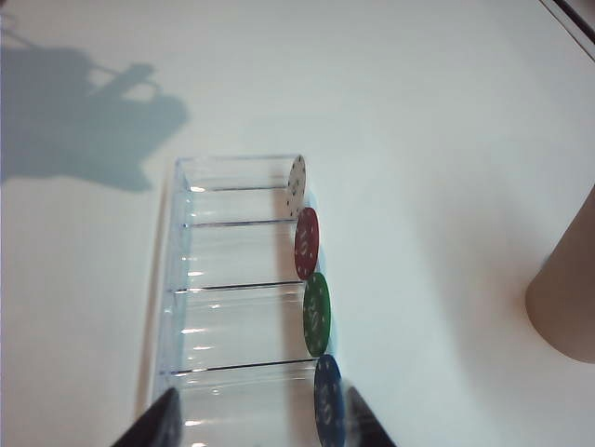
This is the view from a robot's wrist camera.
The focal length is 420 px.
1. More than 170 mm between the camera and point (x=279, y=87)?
yep
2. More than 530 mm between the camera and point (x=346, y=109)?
nope
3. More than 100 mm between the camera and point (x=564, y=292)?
yep
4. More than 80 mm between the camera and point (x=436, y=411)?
yep
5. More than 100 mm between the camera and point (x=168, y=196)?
yep
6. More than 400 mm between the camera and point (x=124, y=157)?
nope
